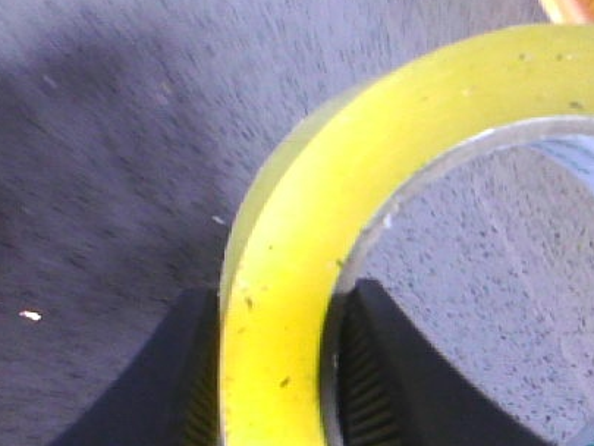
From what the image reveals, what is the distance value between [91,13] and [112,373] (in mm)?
165

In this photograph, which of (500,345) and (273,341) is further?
(500,345)

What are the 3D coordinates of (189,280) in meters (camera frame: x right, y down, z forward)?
(-0.047, 0.025, 0.319)

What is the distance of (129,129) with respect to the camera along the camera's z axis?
0.329 m

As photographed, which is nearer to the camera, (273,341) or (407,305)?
(273,341)

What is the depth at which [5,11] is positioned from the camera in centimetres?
33.4

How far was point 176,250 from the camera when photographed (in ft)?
1.051

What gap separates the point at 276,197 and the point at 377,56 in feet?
0.848

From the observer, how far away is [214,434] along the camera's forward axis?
0.109m

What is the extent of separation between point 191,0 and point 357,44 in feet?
0.276

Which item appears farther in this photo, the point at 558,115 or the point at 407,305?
the point at 407,305

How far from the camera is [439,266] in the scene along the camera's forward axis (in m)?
0.322

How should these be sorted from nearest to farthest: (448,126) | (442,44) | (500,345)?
1. (448,126)
2. (500,345)
3. (442,44)

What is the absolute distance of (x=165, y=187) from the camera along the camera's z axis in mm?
325

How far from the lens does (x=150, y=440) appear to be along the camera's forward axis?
74 millimetres

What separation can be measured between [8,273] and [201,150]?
3.85 inches

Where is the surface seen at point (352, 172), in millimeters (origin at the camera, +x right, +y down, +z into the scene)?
(8, -7, 102)

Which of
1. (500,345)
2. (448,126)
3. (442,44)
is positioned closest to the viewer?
(448,126)

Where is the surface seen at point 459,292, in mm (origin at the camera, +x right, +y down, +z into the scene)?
(71, 30, 321)

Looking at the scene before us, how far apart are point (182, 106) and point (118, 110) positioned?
0.030m

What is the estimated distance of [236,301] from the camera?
0.102m

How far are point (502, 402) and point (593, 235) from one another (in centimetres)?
8.6

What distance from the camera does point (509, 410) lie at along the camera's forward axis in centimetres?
31.2
